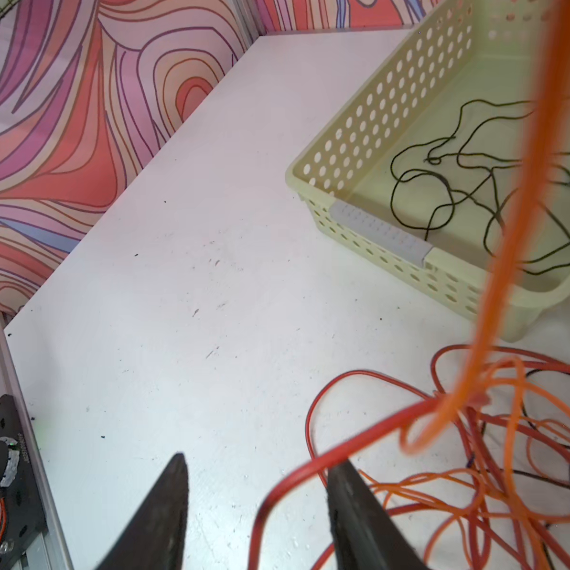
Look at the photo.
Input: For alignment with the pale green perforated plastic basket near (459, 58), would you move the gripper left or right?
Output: right
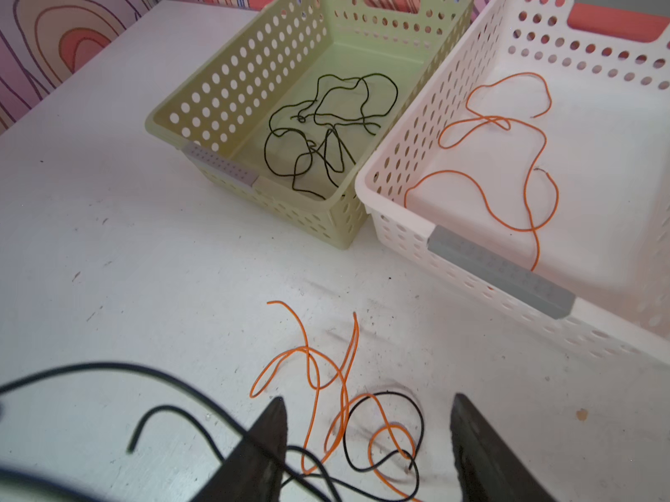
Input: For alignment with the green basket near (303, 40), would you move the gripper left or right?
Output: left
